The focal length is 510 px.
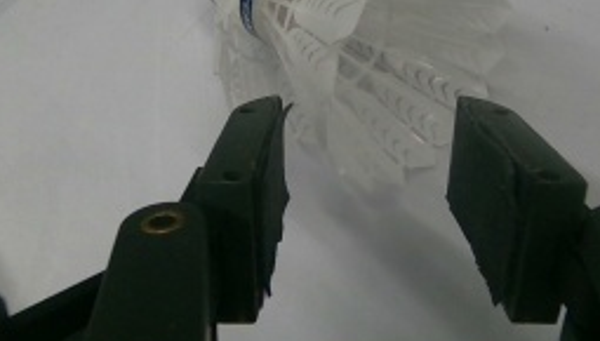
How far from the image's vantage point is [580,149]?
129mm

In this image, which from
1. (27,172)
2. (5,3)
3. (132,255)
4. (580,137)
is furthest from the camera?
(5,3)

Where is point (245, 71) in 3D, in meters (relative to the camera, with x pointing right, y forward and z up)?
(-0.015, 0.144, 0.028)

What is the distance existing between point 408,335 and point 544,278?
5.6 cm

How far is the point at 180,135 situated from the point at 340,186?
5.8 centimetres

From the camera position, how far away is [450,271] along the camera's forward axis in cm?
12.7

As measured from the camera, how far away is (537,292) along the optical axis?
0.250 ft

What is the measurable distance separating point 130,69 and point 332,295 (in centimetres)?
11.2

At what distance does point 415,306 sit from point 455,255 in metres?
0.02

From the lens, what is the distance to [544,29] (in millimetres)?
146

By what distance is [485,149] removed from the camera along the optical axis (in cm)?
8.3

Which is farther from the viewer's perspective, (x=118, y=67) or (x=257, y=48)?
(x=118, y=67)

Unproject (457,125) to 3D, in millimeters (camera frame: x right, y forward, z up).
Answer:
(30, 94, 8)

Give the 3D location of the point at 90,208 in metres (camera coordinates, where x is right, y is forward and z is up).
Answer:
(-0.066, 0.168, -0.012)

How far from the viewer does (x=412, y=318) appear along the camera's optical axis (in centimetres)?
12.6

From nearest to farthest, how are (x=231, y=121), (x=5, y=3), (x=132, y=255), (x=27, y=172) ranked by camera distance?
(x=132, y=255) < (x=231, y=121) < (x=27, y=172) < (x=5, y=3)

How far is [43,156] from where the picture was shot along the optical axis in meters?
0.18

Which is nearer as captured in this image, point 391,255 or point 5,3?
point 391,255

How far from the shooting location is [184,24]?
0.19m

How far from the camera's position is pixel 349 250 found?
0.14 metres

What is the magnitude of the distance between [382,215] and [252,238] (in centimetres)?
6.8

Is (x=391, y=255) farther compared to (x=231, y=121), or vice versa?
(x=391, y=255)

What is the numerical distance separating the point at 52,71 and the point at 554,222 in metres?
0.19
